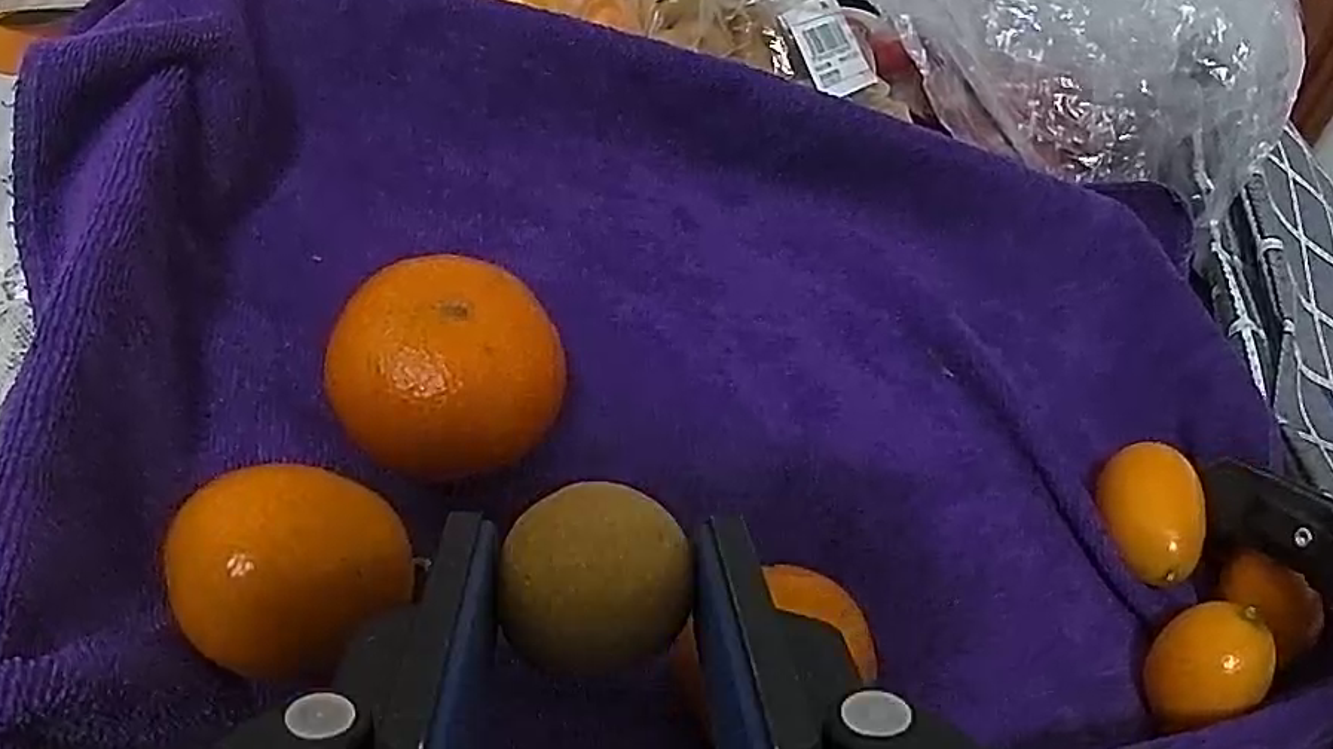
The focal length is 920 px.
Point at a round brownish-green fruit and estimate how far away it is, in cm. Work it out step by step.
Position in the image: (592, 575)
Endpoints: (592, 674), (600, 482)
Apparent span = √((600 − 592)² + (674 − 482)²) = 192 px
Actual span ≈ 2.4 cm
Distance = focal length × actual span / apparent span = 920 × 2.4 / 192 = 11.5 cm
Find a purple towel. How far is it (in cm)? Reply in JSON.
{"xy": [757, 229], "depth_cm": 26.2}
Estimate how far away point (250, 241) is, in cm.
18.6
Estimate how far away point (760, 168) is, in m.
0.271
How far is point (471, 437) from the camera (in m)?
0.150
